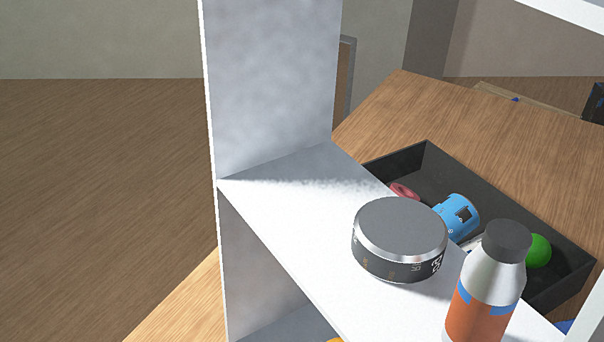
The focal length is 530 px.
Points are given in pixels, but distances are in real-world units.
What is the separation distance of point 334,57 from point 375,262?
9.19 inches

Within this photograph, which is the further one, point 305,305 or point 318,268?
point 305,305

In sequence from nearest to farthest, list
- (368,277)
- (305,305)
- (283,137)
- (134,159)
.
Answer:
(368,277), (283,137), (305,305), (134,159)

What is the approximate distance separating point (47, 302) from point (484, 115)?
162.4 centimetres

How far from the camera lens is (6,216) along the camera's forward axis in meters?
2.268

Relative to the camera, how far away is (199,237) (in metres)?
2.214

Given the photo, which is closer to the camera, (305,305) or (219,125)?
(219,125)

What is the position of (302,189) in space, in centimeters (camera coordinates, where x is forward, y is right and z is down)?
(56.6, 0.0, 1.9)

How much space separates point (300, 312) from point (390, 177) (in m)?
0.375

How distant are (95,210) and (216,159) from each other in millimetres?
1949

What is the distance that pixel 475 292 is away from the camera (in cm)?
36.6

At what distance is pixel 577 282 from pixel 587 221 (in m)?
0.223

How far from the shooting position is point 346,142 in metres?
1.184

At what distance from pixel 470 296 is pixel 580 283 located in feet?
1.896

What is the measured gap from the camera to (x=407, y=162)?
3.501 ft

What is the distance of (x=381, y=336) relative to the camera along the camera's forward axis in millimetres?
424

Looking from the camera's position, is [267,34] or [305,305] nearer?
[267,34]

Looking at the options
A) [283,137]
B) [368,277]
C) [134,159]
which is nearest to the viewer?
[368,277]

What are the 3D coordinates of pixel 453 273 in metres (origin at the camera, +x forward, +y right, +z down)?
(0.479, 0.136, 0.093)

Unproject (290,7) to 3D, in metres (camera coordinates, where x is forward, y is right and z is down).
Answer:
(0.508, -0.011, -0.156)

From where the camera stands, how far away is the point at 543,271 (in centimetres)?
89.6

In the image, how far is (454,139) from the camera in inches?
47.58

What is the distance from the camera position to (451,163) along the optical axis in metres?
1.024
